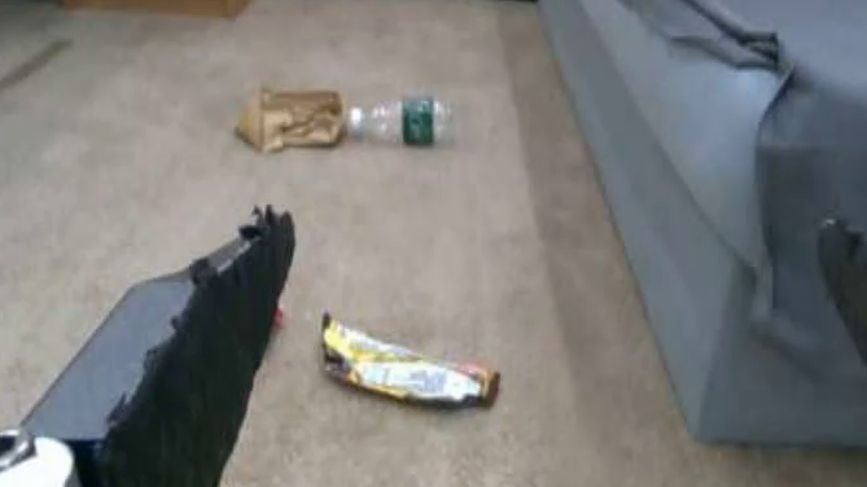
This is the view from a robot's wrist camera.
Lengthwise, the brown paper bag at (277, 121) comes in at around 17 centimeters.
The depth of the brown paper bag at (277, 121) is 107 centimeters.
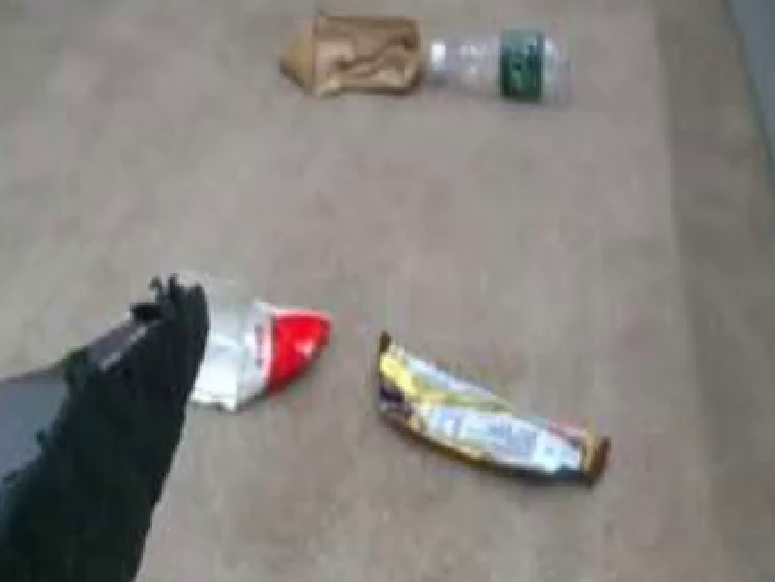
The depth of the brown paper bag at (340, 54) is 111 centimeters.
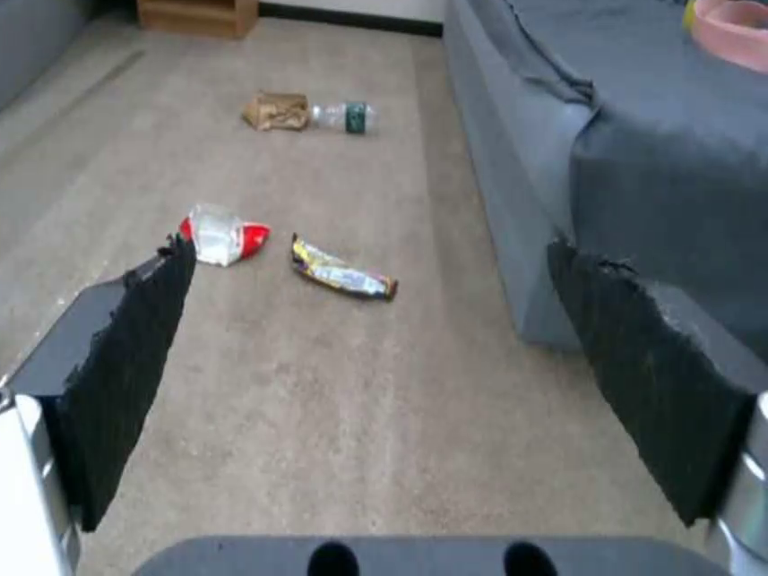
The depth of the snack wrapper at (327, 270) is 78 centimeters.
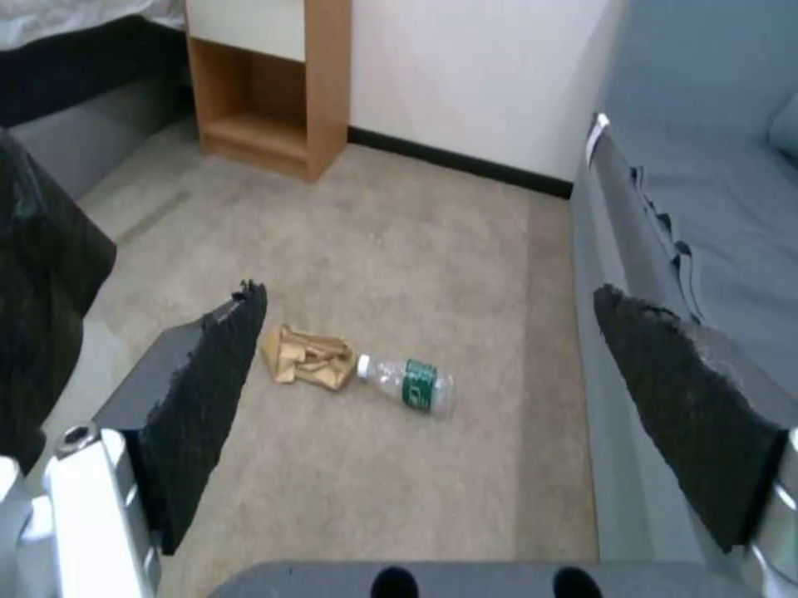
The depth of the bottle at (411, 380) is 72 centimeters.
